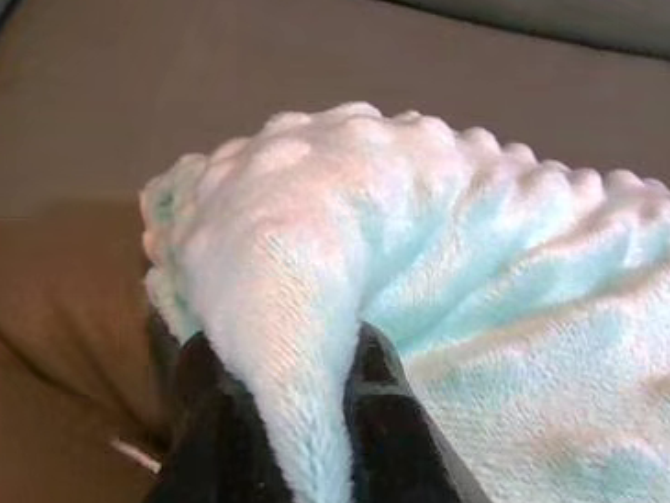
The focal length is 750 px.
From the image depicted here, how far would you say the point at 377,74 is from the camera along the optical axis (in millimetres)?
366

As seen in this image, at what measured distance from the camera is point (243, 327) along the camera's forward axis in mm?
77

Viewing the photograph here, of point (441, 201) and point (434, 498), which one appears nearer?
point (434, 498)

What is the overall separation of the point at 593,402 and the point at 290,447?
57 millimetres

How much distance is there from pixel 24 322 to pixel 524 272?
18.1 cm

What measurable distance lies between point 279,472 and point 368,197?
0.165ft

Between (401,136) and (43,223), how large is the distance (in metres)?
0.183

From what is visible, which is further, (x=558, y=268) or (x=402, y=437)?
(x=558, y=268)

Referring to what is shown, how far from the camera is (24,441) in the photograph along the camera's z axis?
21.1 centimetres

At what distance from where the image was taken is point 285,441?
0.223 ft

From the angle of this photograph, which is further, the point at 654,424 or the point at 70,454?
the point at 70,454

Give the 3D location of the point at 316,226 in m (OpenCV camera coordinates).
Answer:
(-0.002, -0.003, 0.092)

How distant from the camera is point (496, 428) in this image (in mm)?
107

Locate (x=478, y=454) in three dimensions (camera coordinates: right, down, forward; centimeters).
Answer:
(2.0, 2.8, 10.4)

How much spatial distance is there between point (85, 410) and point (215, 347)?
168mm

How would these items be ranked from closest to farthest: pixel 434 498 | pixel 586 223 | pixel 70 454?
pixel 434 498
pixel 586 223
pixel 70 454

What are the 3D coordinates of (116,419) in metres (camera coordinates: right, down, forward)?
(-0.070, 0.054, 0.229)

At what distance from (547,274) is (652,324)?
0.017 m

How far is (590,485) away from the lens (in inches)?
3.84

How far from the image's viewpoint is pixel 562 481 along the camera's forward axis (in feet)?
0.324

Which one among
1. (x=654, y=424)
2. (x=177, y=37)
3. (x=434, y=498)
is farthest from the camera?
(x=177, y=37)

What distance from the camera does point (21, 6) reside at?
333mm

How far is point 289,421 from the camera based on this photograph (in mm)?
69
